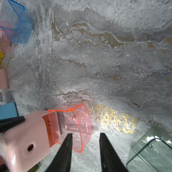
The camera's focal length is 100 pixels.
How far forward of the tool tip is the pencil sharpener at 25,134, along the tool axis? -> 2.3 cm
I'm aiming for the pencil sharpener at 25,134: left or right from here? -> Left
